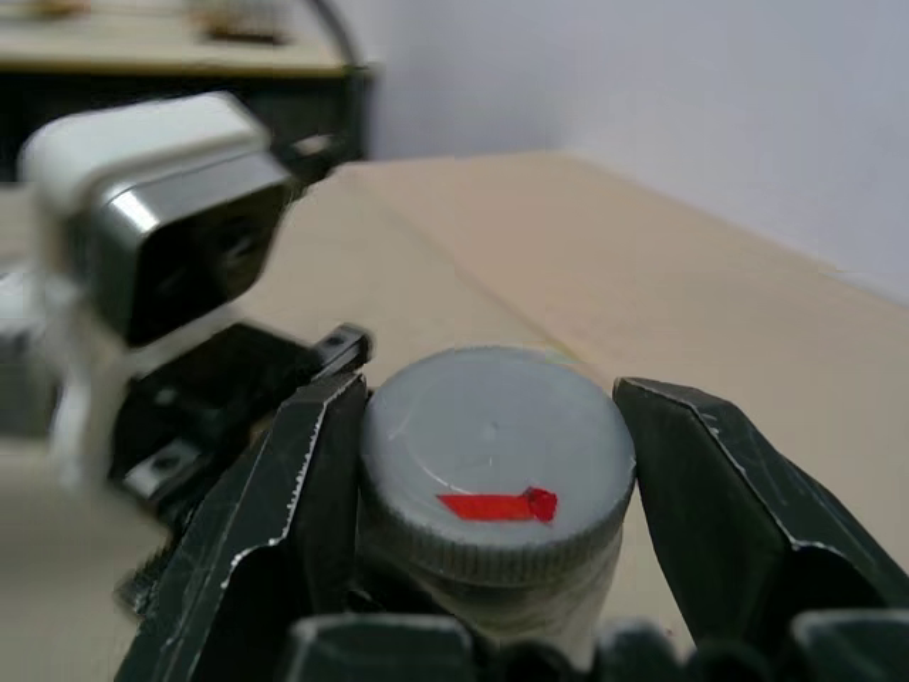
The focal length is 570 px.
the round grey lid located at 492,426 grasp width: 0.04 metres
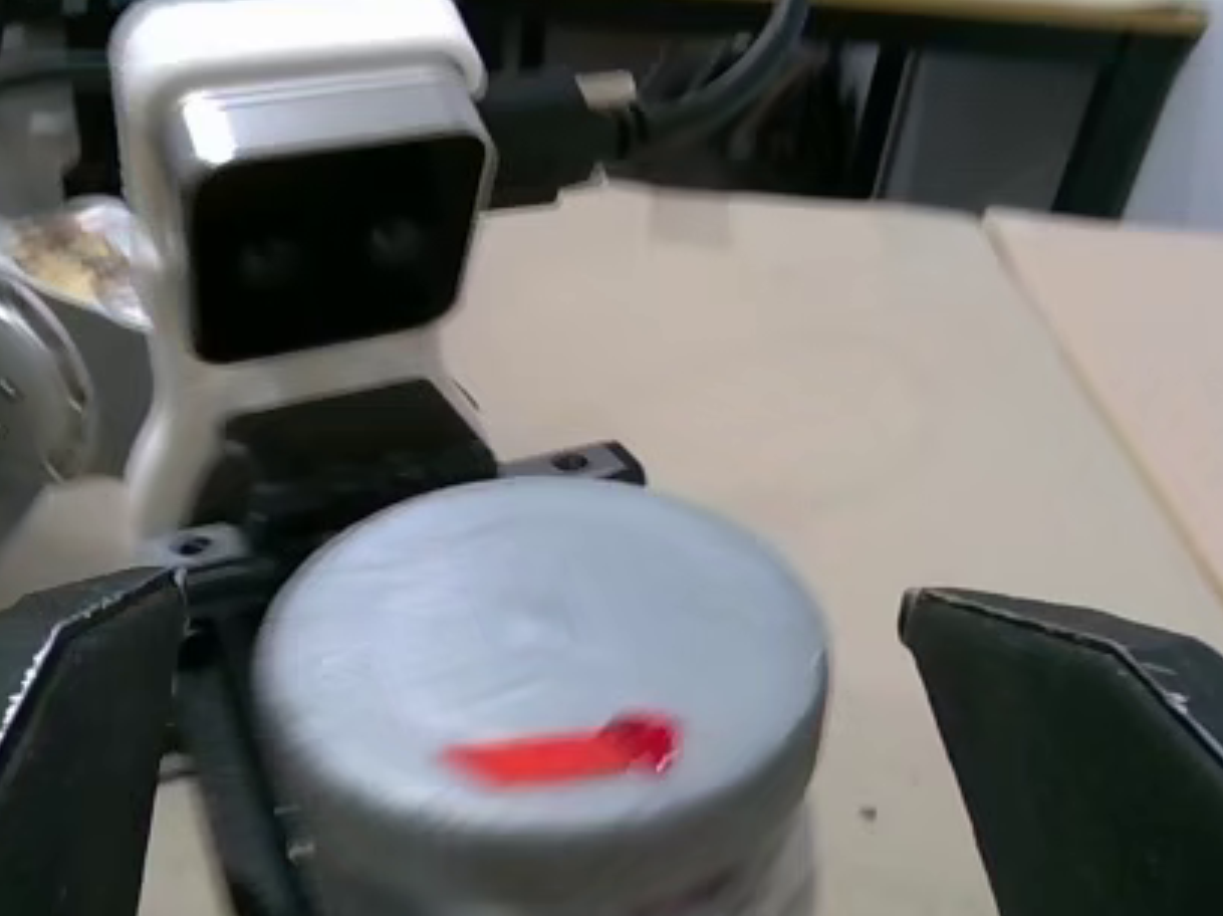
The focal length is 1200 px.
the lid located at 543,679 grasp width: 0.05 metres
